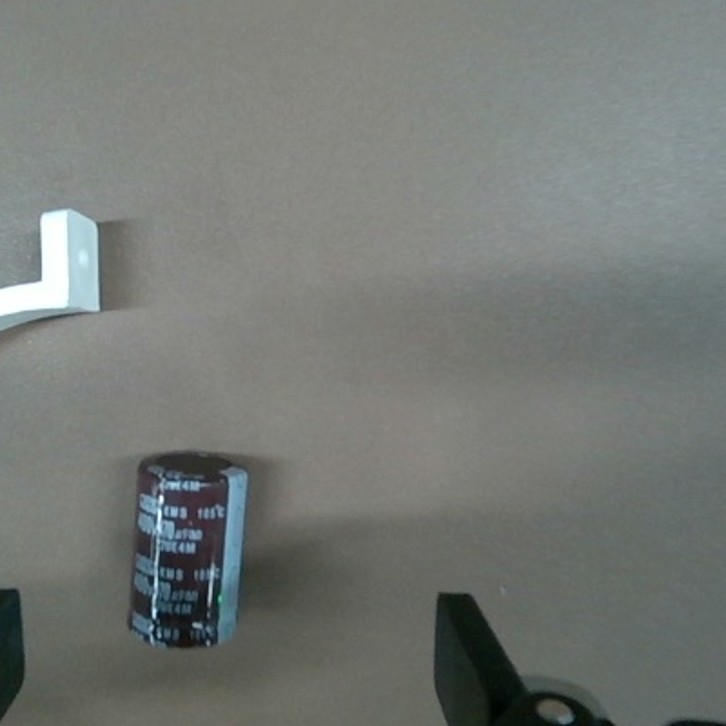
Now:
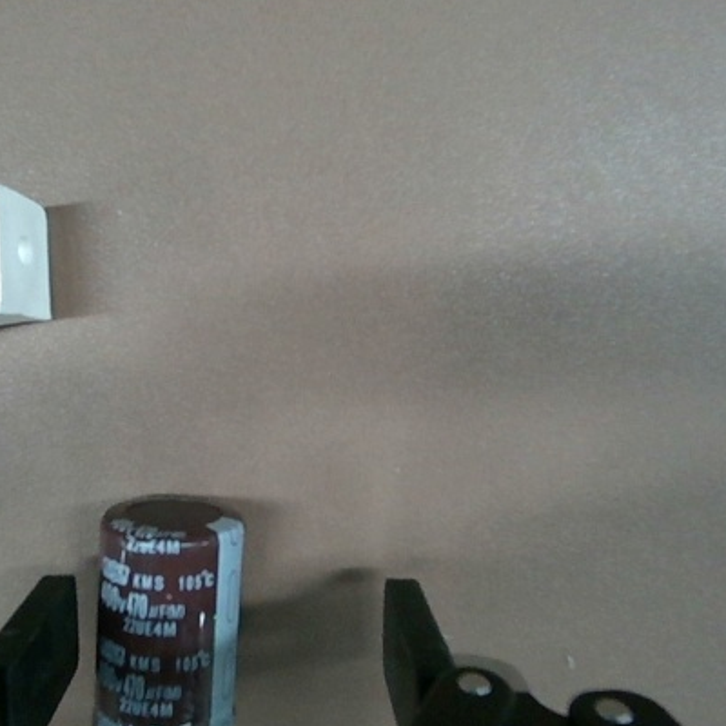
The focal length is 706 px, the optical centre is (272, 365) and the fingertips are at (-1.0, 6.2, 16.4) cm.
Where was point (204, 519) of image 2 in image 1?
[217, 468]
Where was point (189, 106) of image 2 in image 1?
[212, 145]
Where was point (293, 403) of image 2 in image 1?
[290, 383]
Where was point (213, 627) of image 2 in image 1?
[223, 548]
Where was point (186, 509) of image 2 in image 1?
[203, 460]
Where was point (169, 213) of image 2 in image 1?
[195, 229]
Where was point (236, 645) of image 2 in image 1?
[240, 564]
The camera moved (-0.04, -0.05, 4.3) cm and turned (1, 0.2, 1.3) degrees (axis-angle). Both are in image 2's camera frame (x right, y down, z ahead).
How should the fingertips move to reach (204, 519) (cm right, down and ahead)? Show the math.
Match in image 1: (217, 468)
Lens distortion: small
Without the rotation = (217, 468) rotated by (-1, -0.2, -1.3) degrees = (217, 482)
Disparity in y = 482 - 519 = -37 px
Pixels from centre = 482 - 365 = 117 px
Depth = (focal length * move down - pixels from centre * move ahead) / disparity = (706 * (-0.05) - 117 * 4.3) / (-37) = (-35.3 - 503.1) / (-37) = -538.4 / (-37) = 14.6 cm
Right of the camera = (x - centre x) * depth / focal length = (204 - 272) * 14.6 / 706 = -1.4 cm
Down from the camera = (y - centre y) * depth / focal length = (519 - 365) * 14.6 / 706 = 3.2 cm
From the fingertips = (right, down, depth) - fingertips = (-1.4, 3.2, 14.6) - (-1.0, 6.2, 16.4) = (-0.4, -3.0, -1.8) cm
Is that point where the fingertips would close? no
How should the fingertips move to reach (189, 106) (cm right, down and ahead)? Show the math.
Match in image 1: (212, 145)
Lens distortion: small
Without the rotation = (212, 145) rotated by (-1, -0.2, -1.3) degrees = (205, 160)
Disparity in y = 160 - 106 = 54 px
Pixels from centre = 160 - 365 = -205 px
Depth = (focal length * move down - pixels from centre * move ahead) / disparity = (706 * (-0.05) - (-205) * 4.3) / 54 = (-35.3 - (-881.5)) / 54 = 846.2 / 54 = 15.7 cm
Right of the camera = (x - centre x) * depth / focal length = (189 - 272) * 15.7 / 706 = -1.8 cm
Down from the camera = (y - centre y) * depth / focal length = (106 - 365) * 15.7 / 706 = -5.8 cm
From the fingertips = (right, down, depth) - fingertips = (-1.8, -5.8, 15.7) - (-1.0, 6.2, 16.4) = (-0.8, -12.0, -0.7) cm
Is that point where the fingertips would close? no
